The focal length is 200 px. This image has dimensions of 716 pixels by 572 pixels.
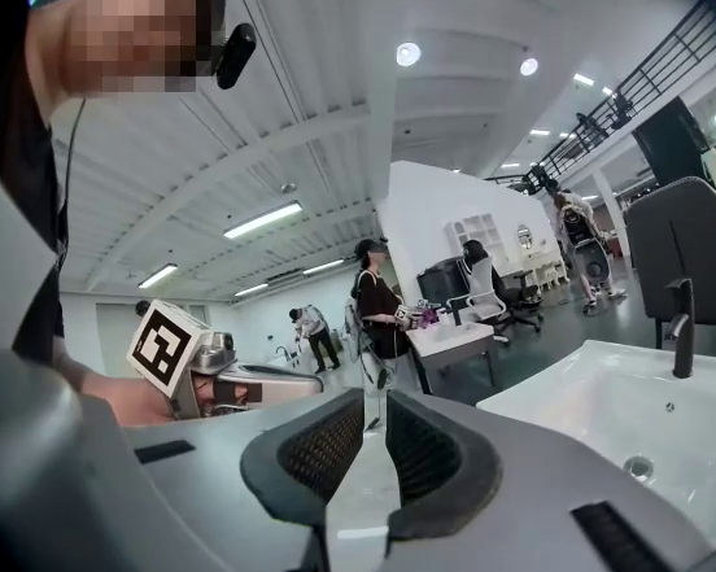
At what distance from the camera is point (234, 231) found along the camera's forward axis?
244.0 centimetres

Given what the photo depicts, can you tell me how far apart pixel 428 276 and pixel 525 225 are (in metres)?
3.215

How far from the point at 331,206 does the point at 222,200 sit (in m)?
1.748

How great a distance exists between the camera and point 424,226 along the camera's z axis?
11.519 feet

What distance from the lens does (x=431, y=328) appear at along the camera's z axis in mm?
1353

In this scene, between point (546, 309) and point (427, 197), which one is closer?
point (546, 309)

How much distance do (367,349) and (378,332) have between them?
165 mm

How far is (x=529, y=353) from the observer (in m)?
1.235

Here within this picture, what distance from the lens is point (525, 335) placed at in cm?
157.8

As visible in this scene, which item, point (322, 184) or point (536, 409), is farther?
point (322, 184)

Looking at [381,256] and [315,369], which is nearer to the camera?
[381,256]

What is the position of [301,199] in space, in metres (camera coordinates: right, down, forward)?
(-0.879, -1.339, 2.866)

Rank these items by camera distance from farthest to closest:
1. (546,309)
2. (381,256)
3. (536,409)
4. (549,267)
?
(549,267), (546,309), (381,256), (536,409)

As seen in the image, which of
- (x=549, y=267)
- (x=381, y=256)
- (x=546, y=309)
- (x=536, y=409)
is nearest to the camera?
(x=536, y=409)

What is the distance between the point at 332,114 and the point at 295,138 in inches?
16.32

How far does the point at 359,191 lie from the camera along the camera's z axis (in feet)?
10.186

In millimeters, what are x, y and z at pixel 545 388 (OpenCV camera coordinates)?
(425, 233, 300)

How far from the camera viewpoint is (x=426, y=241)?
3.453m

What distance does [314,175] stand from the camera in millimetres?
2428

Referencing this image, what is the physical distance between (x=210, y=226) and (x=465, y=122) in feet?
25.241

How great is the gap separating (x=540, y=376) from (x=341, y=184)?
10.180 ft

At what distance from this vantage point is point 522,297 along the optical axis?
5.555ft

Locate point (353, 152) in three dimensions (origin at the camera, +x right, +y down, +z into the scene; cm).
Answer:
(-7.8, -165.4, 217.9)
